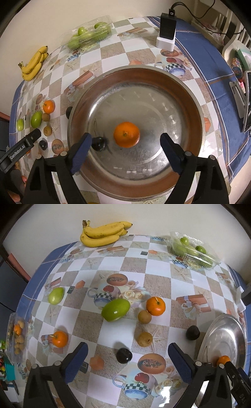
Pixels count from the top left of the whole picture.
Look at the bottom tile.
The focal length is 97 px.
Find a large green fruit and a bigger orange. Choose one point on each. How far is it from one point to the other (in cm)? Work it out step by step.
Large green fruit: at (115, 308), depth ≈ 16.6 cm
Bigger orange: at (155, 306), depth ≈ 16.4 cm
Offset in the image plane ≈ 7.0 cm
Depth offset = 16.6 - 16.4 = 0.2 cm
Straight-line distance = √(offset in the image plane² + depth offset²) = √(7.0² + 0.2²) = 7.0 cm
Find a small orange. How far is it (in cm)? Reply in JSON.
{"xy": [60, 339], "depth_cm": 15.8}
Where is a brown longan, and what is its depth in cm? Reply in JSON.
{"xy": [145, 339], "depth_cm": 15.2}
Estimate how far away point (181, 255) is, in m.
0.231
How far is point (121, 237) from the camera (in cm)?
31.6
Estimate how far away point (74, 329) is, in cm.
19.1
